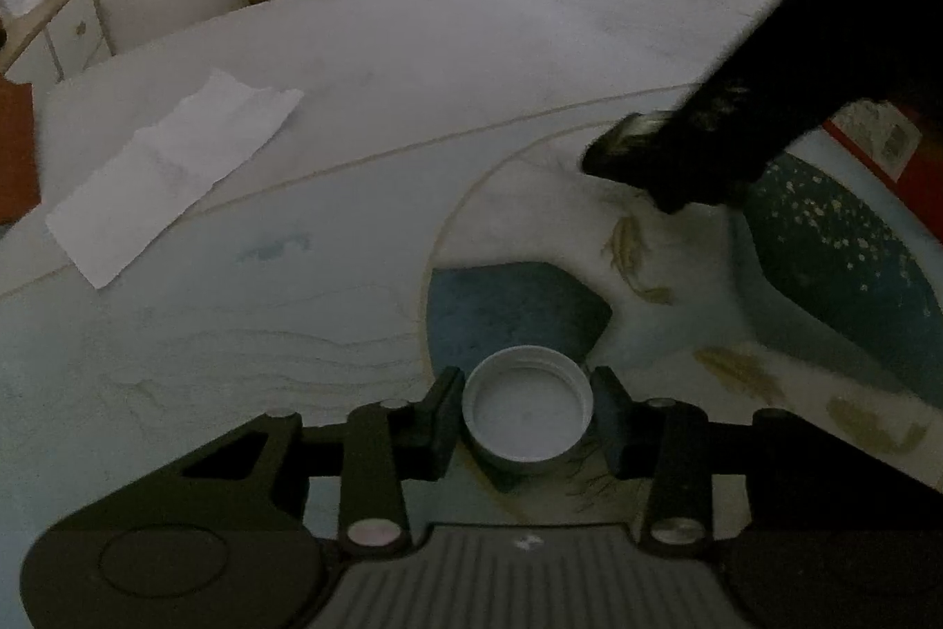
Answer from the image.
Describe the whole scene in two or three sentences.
A dark two-fingered gripper is at a round white cap on a surface decorated with pale blue areas and golden fish. A creased piece of white paper lies to the left, and a dark arm-like object reaches in from the upper right. The lighting is dim, and there are reddish items at the left and right edges.
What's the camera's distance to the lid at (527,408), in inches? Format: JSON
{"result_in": 5.8}
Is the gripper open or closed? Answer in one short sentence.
The gripper is partly open, with its fingers on either side of a round white object.
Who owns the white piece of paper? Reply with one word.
Unknown
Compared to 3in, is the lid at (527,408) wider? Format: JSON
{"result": false}
